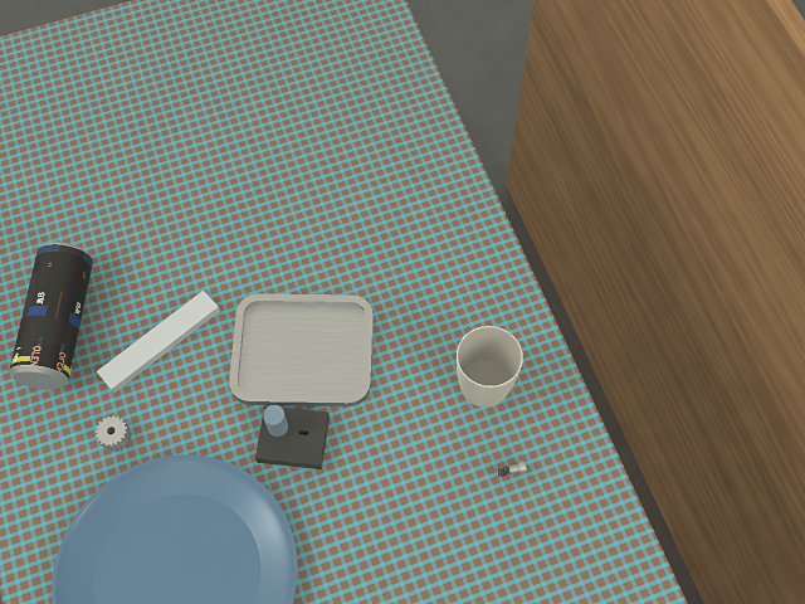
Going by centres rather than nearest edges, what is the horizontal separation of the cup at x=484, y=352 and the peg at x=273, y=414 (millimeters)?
197 millimetres
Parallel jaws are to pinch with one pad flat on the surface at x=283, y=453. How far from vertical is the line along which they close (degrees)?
2°
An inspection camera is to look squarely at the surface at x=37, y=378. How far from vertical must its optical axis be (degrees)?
89°
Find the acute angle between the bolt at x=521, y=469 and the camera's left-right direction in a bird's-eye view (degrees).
14°
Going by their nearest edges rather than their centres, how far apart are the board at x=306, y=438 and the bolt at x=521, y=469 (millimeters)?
157 millimetres
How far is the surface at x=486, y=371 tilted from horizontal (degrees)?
0°
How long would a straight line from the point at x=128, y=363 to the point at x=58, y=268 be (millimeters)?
111 millimetres
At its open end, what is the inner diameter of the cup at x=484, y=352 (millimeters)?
56 millimetres
